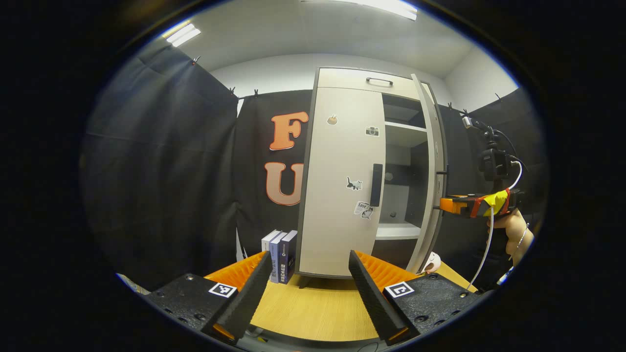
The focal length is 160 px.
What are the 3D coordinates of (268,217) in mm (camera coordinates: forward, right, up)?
(1044, -299, -310)

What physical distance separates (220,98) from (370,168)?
1135 mm

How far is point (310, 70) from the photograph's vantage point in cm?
110.3

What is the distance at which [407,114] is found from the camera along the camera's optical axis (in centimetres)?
61.2

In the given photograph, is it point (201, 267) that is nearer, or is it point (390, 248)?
point (390, 248)

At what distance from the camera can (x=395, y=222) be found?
2.293 feet

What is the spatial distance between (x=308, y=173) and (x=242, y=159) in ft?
2.468

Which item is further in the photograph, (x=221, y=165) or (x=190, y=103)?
(x=221, y=165)

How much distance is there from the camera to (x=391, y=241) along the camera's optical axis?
0.502 m

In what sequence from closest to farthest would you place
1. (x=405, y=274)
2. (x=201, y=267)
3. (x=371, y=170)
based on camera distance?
(x=405, y=274) → (x=371, y=170) → (x=201, y=267)

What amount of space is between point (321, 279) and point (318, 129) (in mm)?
790

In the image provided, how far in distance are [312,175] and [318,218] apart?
0.167m

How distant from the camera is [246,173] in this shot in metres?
1.065

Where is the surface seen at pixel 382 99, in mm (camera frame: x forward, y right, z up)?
(500, 283, 353)

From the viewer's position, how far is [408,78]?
47.8cm

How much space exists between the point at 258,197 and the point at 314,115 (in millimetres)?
773

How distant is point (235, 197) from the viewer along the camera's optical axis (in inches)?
42.12

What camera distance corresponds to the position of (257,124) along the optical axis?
1049 mm

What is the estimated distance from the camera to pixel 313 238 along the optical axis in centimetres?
51.7

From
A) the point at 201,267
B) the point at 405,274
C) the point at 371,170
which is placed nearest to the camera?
the point at 405,274

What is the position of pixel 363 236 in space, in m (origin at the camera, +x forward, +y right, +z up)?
(0.500, 0.185, -0.235)

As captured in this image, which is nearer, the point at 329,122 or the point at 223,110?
the point at 329,122

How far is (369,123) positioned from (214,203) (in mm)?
1055
